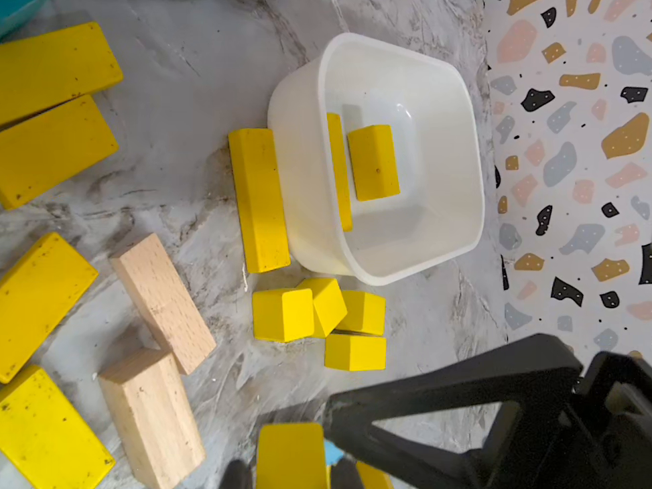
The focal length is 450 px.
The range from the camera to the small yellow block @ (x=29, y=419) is 20cm.
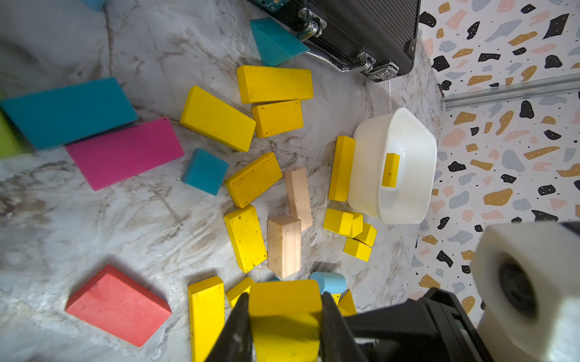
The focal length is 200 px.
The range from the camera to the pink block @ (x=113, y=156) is 13cm.
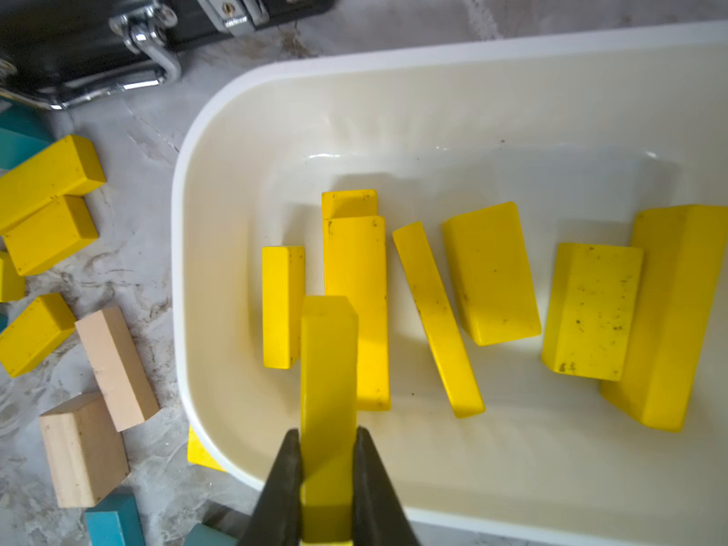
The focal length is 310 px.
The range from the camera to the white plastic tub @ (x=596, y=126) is 14cm.
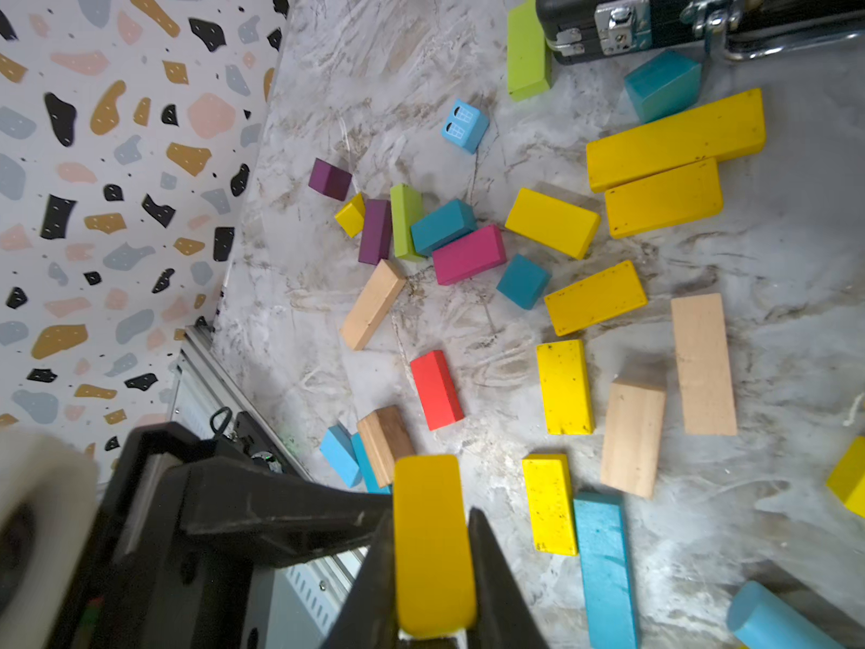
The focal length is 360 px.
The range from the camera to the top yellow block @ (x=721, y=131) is 20cm.
